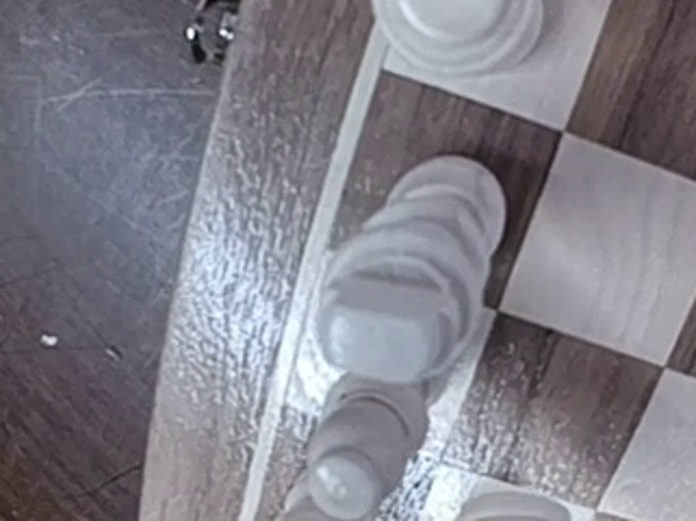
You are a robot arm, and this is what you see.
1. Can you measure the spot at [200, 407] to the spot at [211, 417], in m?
about 0.003 m
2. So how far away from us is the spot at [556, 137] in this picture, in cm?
about 10.7 cm
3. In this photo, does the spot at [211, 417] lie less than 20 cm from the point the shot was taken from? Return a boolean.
true
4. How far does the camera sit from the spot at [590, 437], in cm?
about 11.9 cm
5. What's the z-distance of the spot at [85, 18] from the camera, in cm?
about 14.7 cm
